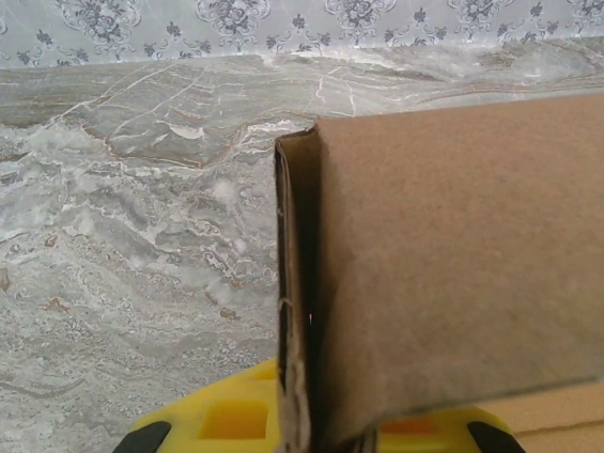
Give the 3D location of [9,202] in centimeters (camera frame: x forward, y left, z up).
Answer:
(28.4, 19.7, 1.6)

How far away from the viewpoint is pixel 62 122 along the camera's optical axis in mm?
333

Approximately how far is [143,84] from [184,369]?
0.831 ft

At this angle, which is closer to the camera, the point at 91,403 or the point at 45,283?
the point at 91,403

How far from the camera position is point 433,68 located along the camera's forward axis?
14.42 inches

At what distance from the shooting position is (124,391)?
0.209 m

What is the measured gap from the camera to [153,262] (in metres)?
0.253

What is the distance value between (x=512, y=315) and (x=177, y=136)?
0.974ft

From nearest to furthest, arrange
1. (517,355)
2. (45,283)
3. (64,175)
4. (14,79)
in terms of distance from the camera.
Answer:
(517,355) < (45,283) < (64,175) < (14,79)

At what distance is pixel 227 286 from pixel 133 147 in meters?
0.143

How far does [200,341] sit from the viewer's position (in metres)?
0.223

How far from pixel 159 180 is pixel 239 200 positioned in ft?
0.199

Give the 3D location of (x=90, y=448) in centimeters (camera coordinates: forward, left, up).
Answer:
(19.4, 9.7, -10.2)

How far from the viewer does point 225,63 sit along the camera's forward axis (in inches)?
14.79

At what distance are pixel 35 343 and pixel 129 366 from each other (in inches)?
2.16

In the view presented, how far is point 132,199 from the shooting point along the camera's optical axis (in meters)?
0.283

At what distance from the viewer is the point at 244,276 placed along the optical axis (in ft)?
0.807

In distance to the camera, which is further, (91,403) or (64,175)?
(64,175)

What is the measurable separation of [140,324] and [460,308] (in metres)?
0.203

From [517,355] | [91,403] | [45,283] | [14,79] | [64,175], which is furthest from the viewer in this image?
[14,79]

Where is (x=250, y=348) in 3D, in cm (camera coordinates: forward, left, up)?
(22.0, 2.7, -6.4)

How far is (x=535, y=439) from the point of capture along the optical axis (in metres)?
0.187

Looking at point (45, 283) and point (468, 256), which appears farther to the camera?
point (45, 283)
